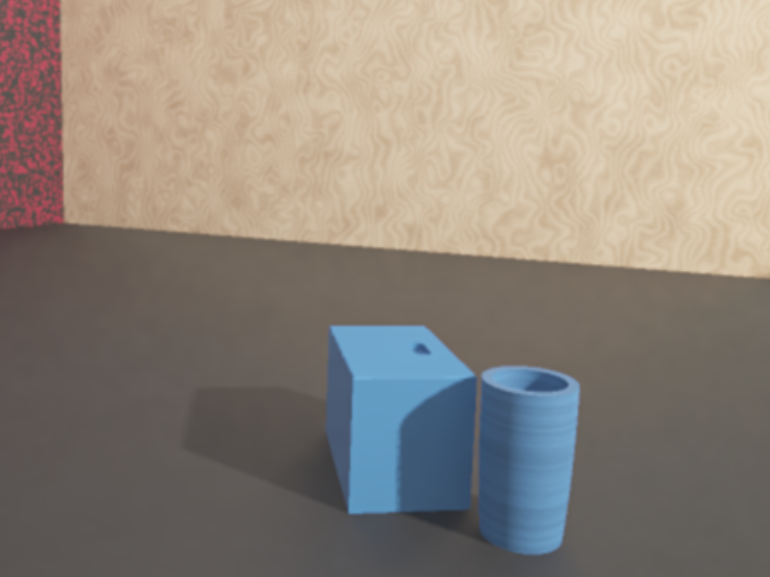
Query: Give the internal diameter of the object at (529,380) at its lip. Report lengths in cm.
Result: 2.4
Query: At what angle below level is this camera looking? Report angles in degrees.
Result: 10
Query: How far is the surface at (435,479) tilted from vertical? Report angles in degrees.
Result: 0
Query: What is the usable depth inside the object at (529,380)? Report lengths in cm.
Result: 4.7
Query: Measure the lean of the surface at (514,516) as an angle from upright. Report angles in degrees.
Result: 4
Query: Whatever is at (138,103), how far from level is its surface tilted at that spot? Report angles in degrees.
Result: 90
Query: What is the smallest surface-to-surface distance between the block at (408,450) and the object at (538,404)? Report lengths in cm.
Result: 0.5
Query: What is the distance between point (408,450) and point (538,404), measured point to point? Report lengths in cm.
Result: 5.3
